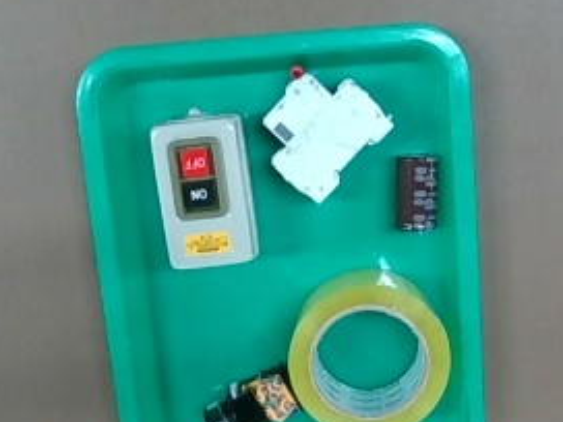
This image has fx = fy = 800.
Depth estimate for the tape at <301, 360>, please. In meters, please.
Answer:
Roughly 0.545 m.
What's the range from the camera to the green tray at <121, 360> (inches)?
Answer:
Around 22.8 in.
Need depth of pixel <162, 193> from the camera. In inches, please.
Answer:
It's 21.0 in away.
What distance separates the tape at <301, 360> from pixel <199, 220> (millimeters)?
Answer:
It comes to 118 mm.
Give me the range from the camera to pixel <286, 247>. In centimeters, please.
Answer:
Roughly 58.1 cm from the viewpoint.
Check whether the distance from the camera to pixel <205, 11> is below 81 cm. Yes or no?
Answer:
yes
